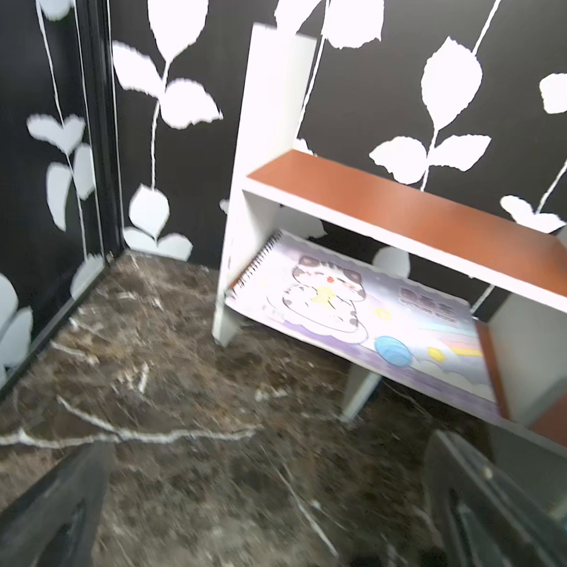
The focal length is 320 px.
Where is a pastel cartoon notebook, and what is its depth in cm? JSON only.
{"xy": [398, 327], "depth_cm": 36.3}
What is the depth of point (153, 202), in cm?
57.3
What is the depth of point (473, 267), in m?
0.250
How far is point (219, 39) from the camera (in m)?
0.433
